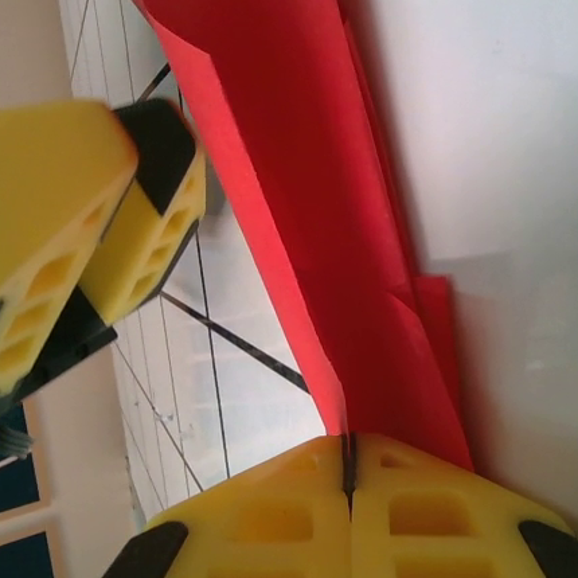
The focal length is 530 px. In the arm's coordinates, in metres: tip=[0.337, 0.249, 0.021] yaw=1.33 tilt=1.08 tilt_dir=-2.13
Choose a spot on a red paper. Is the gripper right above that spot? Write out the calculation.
Red paper: at (242, 14)
Where the gripper would land: (399, 449)
Gap right in the picture ≈ -0.016 m
Gap up in the picture ≈ 0.076 m
Picture right, in the arm's axes = (cos(yaw), sin(yaw)) = (cos(1.33), sin(1.33)) = (0.238, 0.971)
Picture up, in the arm's axes = (-sin(yaw), cos(yaw)) = (-0.971, 0.238)
Move = gap right · picture right + gap up · picture up = -0.016 · (0.238, 0.971) + 0.076 · (-0.971, 0.238) = (-0.078, 0.003) m
Target = tip + move = (0.337, 0.249) + (-0.078, 0.003) = (0.259, 0.252) m
Length of the move = √((-0.078)² + 0.003²) = 0.078 m
Lined up (within 0.02 m)? 0.078 ≥ 0.02, so no
